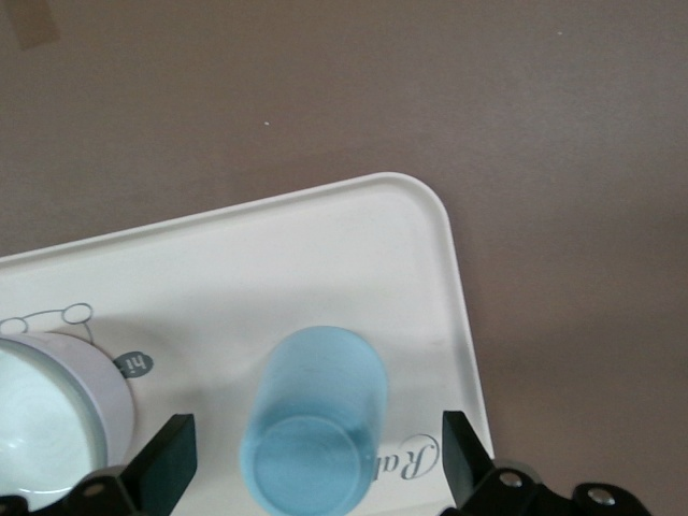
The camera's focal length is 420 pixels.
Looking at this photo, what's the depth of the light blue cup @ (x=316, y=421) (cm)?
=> 15.1
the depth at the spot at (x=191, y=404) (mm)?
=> 251
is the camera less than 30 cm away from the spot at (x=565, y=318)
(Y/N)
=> Y
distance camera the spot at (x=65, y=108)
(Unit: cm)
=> 23.8
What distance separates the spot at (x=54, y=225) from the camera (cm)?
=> 24.4
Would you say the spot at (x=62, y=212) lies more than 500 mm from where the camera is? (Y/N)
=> N
